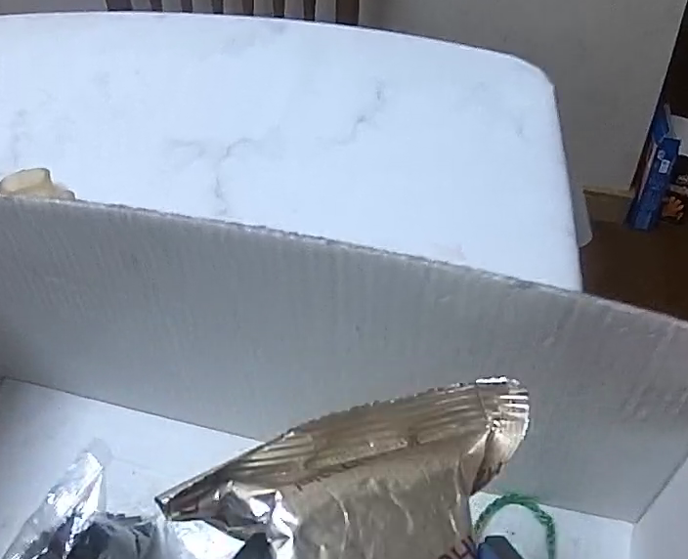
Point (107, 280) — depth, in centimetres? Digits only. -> 23.1
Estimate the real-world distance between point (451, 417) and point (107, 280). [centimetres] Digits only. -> 13.1
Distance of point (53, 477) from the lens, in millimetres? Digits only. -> 268
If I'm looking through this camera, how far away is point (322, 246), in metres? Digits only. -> 0.197
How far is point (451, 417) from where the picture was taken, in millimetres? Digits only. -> 152
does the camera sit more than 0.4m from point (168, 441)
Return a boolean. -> False
